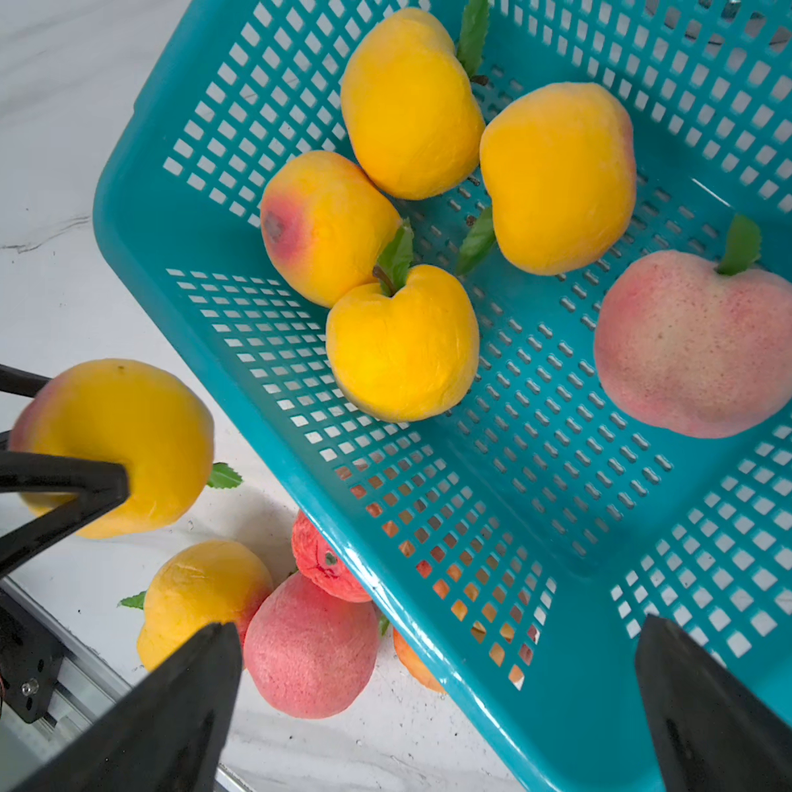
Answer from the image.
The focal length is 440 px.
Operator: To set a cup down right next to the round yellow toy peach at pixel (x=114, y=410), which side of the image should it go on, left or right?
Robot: left
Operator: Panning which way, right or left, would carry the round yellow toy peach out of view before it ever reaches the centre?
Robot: right
